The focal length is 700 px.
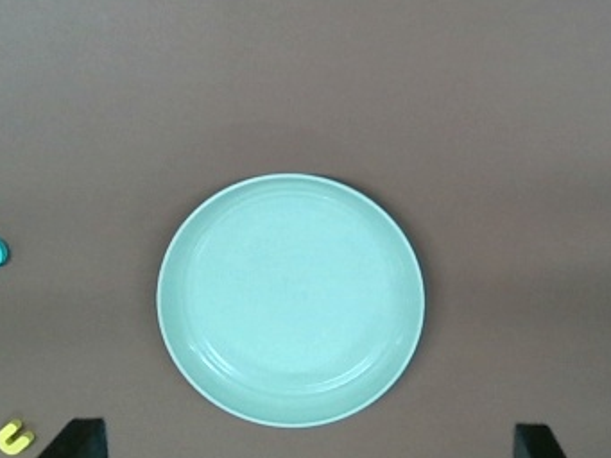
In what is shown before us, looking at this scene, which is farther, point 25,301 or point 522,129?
point 25,301

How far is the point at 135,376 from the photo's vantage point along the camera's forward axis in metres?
0.574

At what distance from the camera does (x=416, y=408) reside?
1.838 ft

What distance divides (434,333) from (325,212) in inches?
5.11

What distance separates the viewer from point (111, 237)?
0.546 meters

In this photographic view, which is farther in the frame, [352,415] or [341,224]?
[352,415]

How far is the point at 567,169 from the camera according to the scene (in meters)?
0.502

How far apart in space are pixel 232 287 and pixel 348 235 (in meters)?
0.099

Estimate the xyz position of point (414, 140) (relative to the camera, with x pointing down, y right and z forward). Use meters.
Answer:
(-0.066, 0.081, 0.507)

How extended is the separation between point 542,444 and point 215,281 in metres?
0.425

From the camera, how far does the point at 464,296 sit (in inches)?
21.00

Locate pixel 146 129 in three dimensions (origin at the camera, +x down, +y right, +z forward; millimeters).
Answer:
(-74, -117, 522)

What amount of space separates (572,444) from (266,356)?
0.258m

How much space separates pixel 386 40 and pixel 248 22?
0.100 m

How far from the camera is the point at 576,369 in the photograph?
54.0 cm

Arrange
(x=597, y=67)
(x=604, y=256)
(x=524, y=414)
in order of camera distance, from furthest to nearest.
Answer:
(x=524, y=414) → (x=604, y=256) → (x=597, y=67)

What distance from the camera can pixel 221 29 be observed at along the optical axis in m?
0.499

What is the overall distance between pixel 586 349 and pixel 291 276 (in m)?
0.239

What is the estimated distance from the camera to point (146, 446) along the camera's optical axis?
0.589m

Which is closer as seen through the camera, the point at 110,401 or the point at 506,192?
the point at 506,192

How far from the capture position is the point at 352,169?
1.694 ft

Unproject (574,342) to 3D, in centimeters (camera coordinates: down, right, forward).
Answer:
(9.0, 21.1, 53.5)

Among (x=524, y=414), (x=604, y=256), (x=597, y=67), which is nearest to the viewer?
(x=597, y=67)
